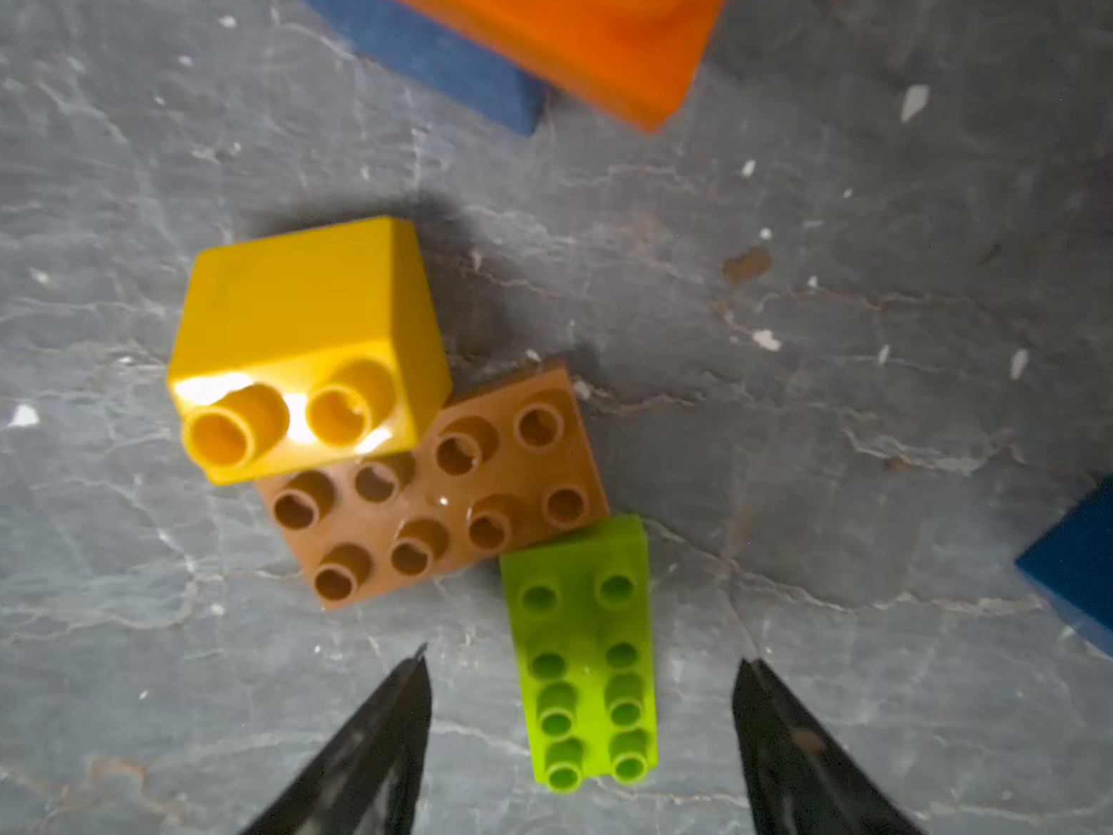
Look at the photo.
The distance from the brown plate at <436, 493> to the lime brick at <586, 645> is 4.6 cm.
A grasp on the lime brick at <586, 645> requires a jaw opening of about 3.0 cm.
